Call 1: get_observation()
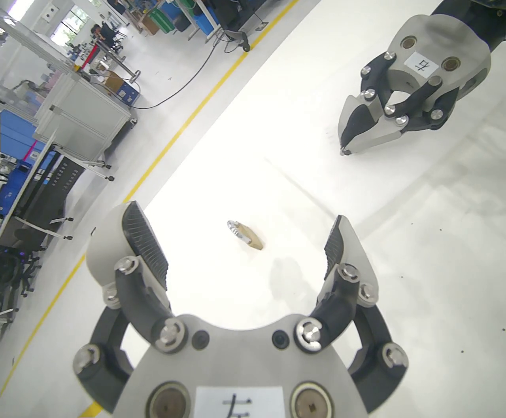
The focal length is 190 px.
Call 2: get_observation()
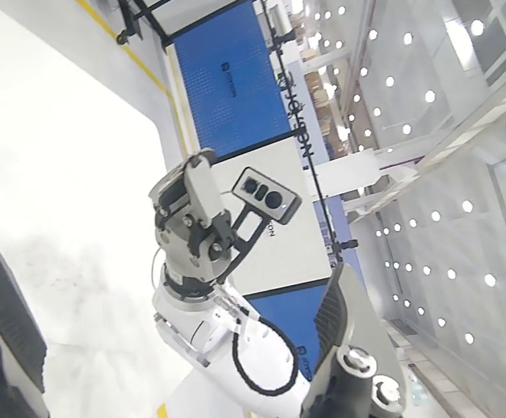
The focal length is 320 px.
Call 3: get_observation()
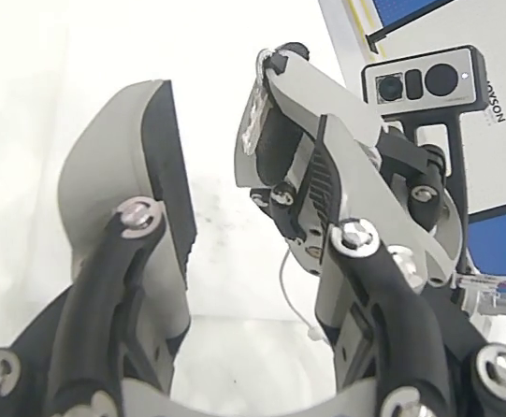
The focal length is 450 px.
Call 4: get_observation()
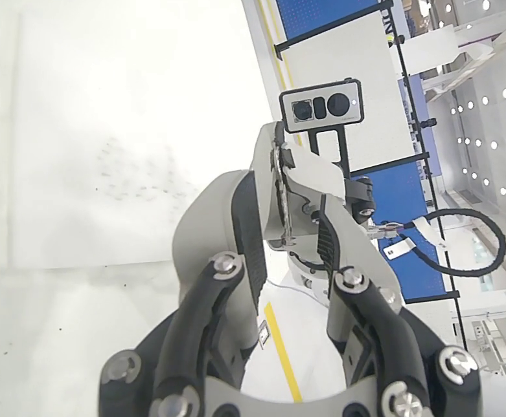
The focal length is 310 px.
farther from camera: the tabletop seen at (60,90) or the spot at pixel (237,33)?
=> The spot at pixel (237,33).
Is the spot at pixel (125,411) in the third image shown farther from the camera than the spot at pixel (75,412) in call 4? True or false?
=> False.
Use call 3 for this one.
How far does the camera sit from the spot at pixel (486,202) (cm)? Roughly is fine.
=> 283 centimeters.
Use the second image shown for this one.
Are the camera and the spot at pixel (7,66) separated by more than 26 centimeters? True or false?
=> True.
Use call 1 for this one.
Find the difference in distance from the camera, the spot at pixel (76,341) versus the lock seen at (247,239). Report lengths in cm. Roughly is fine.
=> 141 centimeters.
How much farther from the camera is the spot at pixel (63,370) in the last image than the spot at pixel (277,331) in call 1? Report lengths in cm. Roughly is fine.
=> 18 centimeters.
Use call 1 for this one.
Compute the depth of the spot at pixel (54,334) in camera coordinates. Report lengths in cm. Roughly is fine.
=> 189 centimeters.
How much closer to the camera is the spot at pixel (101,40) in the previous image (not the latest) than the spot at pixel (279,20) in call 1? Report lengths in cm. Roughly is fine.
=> 140 centimeters.
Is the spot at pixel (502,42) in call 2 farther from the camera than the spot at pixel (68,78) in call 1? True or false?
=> True.
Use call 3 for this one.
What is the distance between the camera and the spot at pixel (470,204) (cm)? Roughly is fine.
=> 289 centimeters.
